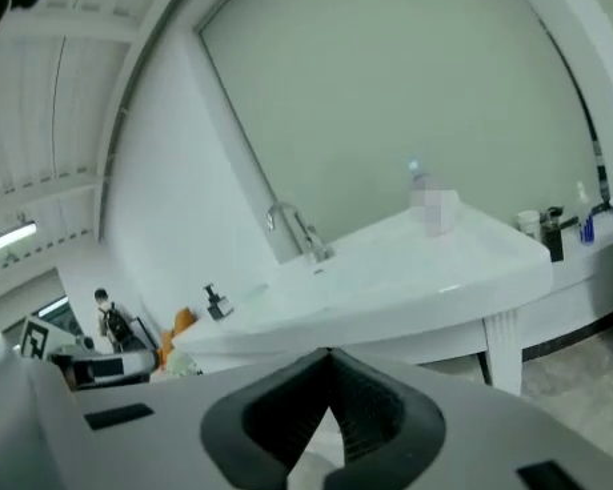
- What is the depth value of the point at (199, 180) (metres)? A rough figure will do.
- It's roughly 1.04 metres from the lens.
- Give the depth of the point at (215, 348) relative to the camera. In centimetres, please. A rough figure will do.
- 46 centimetres, roughly.
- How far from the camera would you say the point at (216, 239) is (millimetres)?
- About 1105 millimetres from the camera.
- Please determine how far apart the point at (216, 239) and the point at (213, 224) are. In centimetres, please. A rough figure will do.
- Around 8 centimetres, point to point.
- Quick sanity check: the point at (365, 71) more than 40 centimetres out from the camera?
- yep
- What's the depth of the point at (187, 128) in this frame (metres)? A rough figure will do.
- I'd estimate 1.00 metres.
